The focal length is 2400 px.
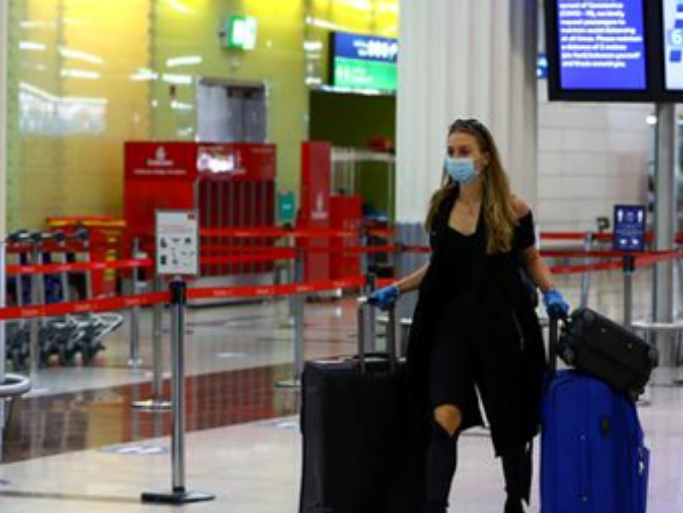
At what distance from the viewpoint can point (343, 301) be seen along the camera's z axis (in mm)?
26661

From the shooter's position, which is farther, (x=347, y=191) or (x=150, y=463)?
(x=347, y=191)

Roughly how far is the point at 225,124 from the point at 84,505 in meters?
17.7

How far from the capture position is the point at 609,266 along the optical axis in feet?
54.6

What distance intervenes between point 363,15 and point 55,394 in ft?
52.3

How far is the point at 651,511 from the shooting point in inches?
393

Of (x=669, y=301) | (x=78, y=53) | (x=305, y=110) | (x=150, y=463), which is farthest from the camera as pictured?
(x=305, y=110)

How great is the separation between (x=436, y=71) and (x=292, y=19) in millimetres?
13396

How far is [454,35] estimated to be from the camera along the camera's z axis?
1557cm

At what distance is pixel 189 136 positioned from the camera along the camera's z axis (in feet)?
87.6

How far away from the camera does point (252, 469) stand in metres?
11.4

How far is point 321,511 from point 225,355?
9928 mm

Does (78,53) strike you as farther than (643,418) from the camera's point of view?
Yes

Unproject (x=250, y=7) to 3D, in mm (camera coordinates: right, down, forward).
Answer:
(-1057, -2888, 27771)

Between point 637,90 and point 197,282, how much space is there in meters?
10.2

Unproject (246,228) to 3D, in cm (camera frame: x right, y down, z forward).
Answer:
(-103, -31, 2607)

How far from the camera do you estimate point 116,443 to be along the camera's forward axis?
12595mm

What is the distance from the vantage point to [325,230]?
27352 millimetres

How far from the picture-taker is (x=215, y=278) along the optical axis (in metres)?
26.4

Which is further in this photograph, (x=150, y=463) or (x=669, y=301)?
(x=669, y=301)

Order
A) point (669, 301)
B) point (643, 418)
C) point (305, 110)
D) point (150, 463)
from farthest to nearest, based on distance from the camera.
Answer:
point (305, 110), point (669, 301), point (643, 418), point (150, 463)

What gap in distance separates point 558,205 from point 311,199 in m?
12.8

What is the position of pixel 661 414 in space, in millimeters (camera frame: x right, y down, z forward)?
(1902, 939, 14236)
